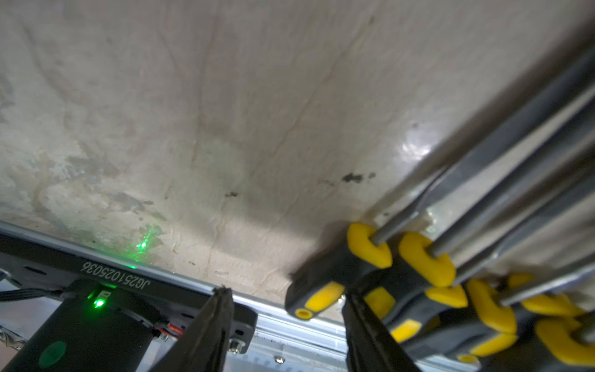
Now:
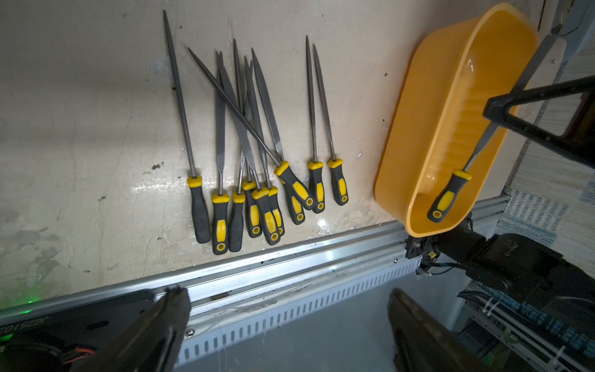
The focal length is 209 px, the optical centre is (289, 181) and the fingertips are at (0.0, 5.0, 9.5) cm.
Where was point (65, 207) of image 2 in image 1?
[177, 186]
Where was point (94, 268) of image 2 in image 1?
[201, 264]
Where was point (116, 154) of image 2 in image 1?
[282, 127]
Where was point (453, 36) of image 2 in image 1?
out of view
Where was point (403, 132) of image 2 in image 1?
out of view
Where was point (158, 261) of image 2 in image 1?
[277, 292]
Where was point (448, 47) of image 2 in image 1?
out of view
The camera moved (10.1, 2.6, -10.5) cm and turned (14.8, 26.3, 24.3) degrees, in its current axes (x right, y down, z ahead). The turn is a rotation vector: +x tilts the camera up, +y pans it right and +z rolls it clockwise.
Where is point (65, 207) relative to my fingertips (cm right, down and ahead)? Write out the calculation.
Same point in image 1: (177, 186)
Lens distortion: small
Without the rotation = (177, 186) rotated by (-14.8, -26.3, -24.3) degrees = (15, 365)
Disparity in y = 365 - 207 = 158 px
Pixels from centre = 365 - 181 = 184 px
Depth = (focal length · move down - pixels from centre · move ahead) / disparity = (209 · 2.6 - 184 · (-10.5)) / 158 = (543.4 - (-1932)) / 158 = 2475.4 / 158 = 15.7 cm
Right of the camera = (x - centre x) · depth / focal length = (65 - 289) · 15.7 / 209 = -16.8 cm
Down from the camera = (y - centre y) · depth / focal length = (207 - 181) · 15.7 / 209 = 2.0 cm
Offset = (right, down, depth) - fingertips = (-16.8, 2.0, 15.7) - (0.0, 5.0, 9.5) = (-16.8, -3.0, 6.2) cm
If I closed now, would that point be between the fingertips? no
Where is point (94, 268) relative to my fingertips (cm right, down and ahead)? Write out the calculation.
Same point in image 1: (201, 264)
Lens distortion: small
Without the rotation = (201, 264) rotated by (-14.8, -26.3, -24.3) degrees = (105, 464)
Disparity in y = 464 - 268 = 196 px
Pixels from centre = 464 - 181 = 283 px
Depth = (focal length · move down - pixels from centre · move ahead) / disparity = (209 · 2.6 - 283 · (-10.5)) / 196 = (543.4 - (-2971.5)) / 196 = 3514.9 / 196 = 17.9 cm
Right of the camera ≈ -16.7 cm
Down from the camera ≈ 7.1 cm
Offset = (right, down, depth) - fingertips = (-16.7, 7.1, 17.9) - (0.0, 5.0, 9.5) = (-16.7, 2.1, 8.4) cm
If I closed now, would that point be between the fingertips? no
